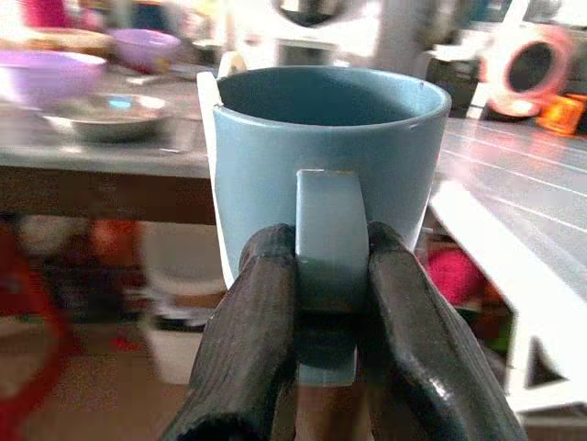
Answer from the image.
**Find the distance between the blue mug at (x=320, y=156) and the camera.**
0.085 m

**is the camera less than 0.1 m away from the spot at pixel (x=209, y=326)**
yes

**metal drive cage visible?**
no

